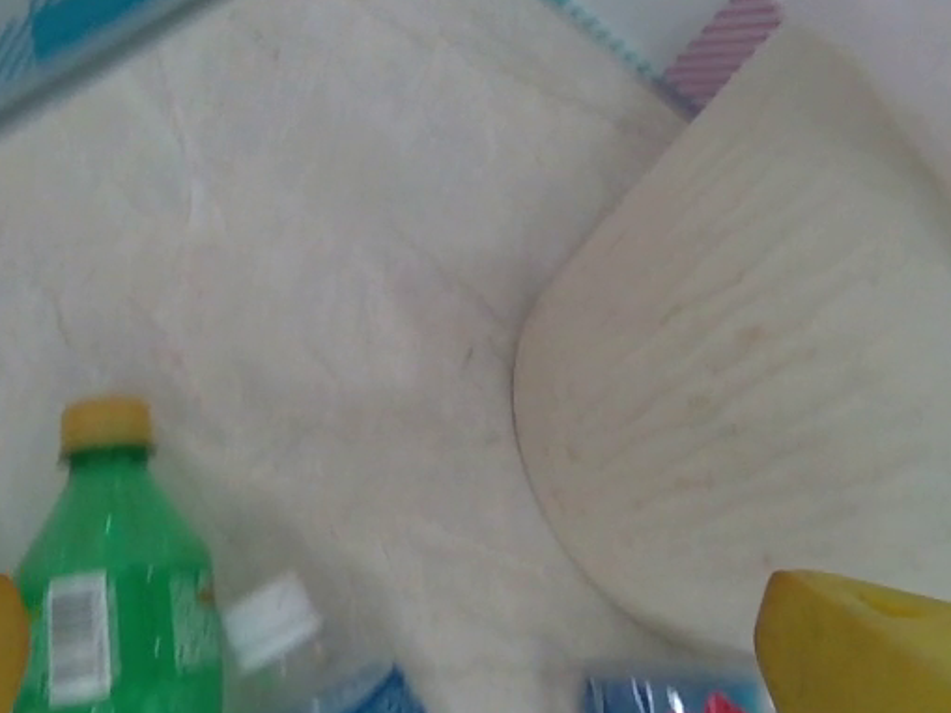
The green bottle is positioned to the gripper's left.
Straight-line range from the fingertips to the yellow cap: 18.0 centimeters.
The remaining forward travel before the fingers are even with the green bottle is 6.7 centimeters.
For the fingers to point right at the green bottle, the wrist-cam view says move down.
